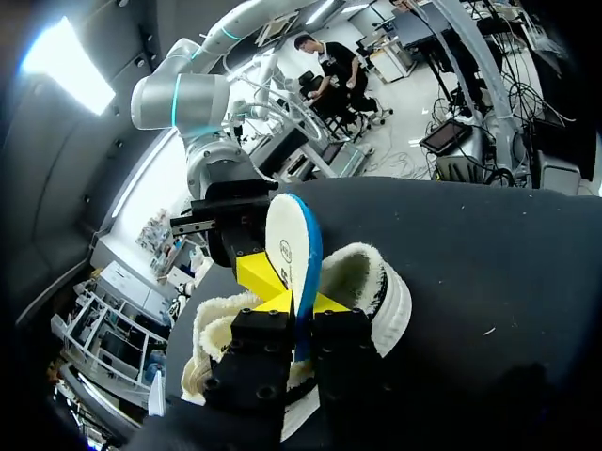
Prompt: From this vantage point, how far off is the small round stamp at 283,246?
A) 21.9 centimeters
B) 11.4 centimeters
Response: B) 11.4 centimeters

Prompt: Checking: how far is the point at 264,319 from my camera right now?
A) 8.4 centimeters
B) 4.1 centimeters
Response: A) 8.4 centimeters

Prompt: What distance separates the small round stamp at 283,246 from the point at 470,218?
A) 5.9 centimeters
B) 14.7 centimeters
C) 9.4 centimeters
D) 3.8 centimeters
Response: B) 14.7 centimeters

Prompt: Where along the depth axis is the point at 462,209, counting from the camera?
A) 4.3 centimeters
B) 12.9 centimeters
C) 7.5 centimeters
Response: B) 12.9 centimeters

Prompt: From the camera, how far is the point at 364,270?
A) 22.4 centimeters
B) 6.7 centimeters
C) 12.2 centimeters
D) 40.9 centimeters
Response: C) 12.2 centimeters

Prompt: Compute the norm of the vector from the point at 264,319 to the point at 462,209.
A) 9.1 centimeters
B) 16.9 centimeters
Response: B) 16.9 centimeters

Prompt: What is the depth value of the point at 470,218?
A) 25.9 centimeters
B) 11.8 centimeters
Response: B) 11.8 centimeters

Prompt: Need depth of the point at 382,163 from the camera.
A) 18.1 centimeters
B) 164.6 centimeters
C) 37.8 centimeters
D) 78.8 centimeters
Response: B) 164.6 centimeters

